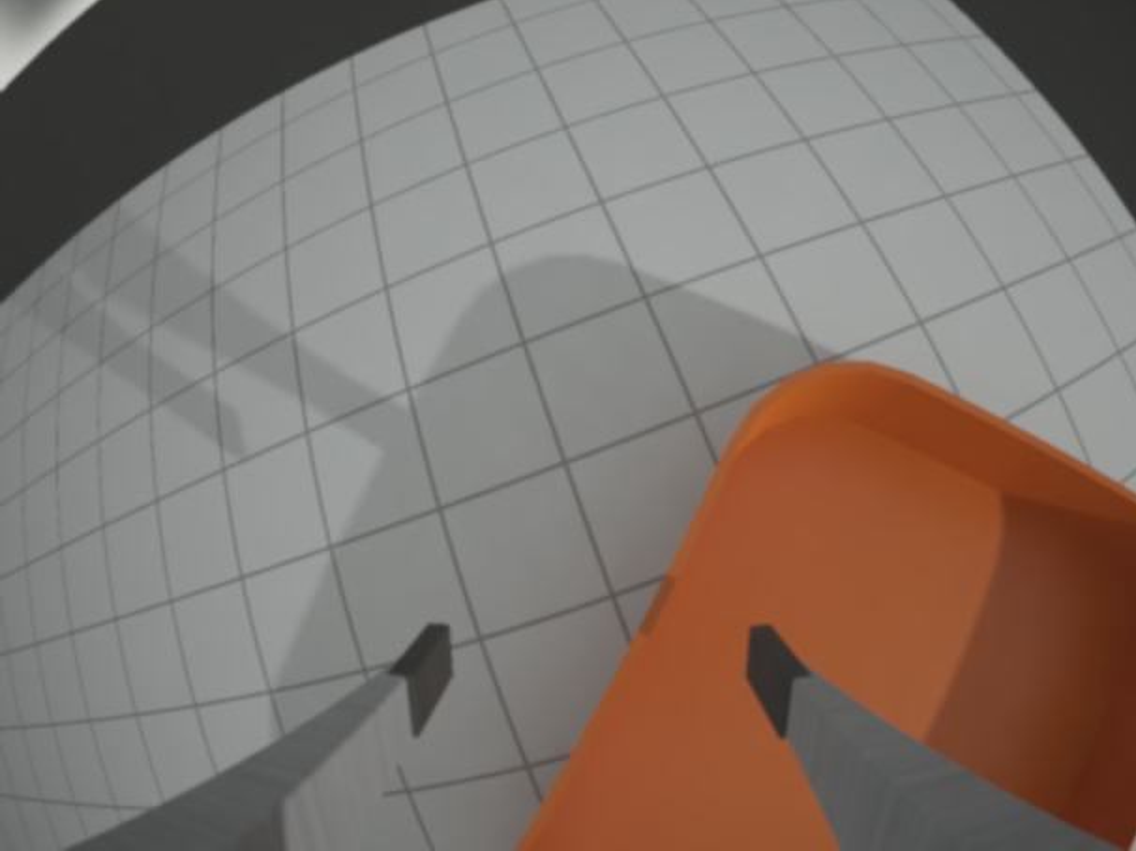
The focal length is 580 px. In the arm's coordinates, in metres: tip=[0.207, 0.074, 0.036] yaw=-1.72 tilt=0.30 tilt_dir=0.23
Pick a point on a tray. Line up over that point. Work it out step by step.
Tray: at (904, 612)
Where the gripper would land: (618, 633)
Error right in the image ≈ 0.100 m
Error up in the image ≈ 0.002 m
Image right, in the arm's axes = (cos(yaw), sin(yaw)) = (cos(-1.72), sin(-1.72)) = (-0.149, -0.989)
Image up, in the arm's axes = (-sin(yaw), cos(yaw)) = (0.989, -0.149)
Move = error right · image right + error up · image up = 0.100 · (-0.149, -0.989) + 0.002 · (0.989, -0.149) = (-0.013, -0.099) m
Target = tip + move = (0.207, 0.074) + (-0.013, -0.099) = (0.194, -0.025) m
Distance to move = √((-0.013)² + (-0.099)²) = 0.100 m
Already lined up (within 0.02 m)? 0.100 ≥ 0.02, so no
